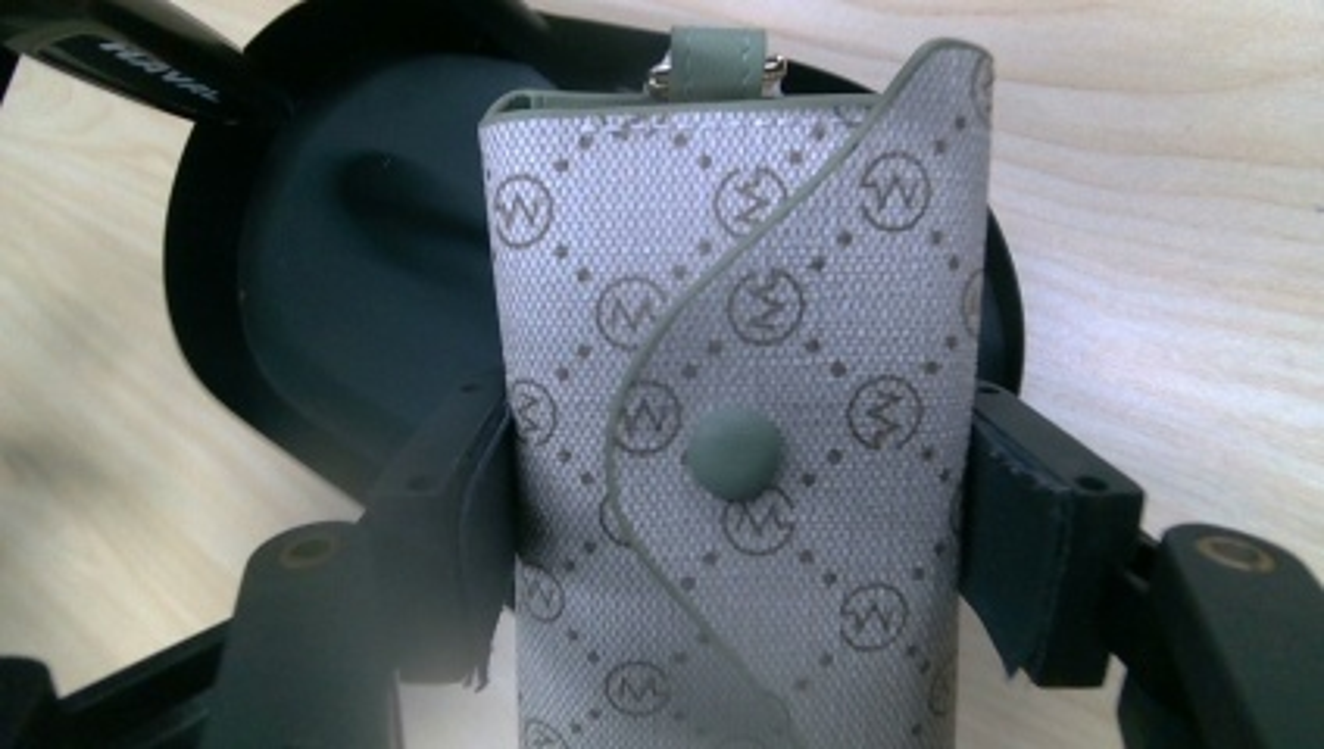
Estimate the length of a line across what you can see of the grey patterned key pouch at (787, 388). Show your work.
Real size ≈ 5.4 cm
Opposite edges: (510, 388), (972, 388)
Size in the image = 972 - 510 = 462 px
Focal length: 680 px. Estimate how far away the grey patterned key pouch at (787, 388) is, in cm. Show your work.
Distance = focal length · real size / size in the image = 680 · 5.4 / 462 = 7.9 cm
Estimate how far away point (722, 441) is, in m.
0.07
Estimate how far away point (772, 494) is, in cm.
7.7
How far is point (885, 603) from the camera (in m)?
0.08
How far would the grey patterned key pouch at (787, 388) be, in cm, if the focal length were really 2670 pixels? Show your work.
Distance = focal length · real size / size in the image = 2670 · 5.4 / 462 = 31.2 cm
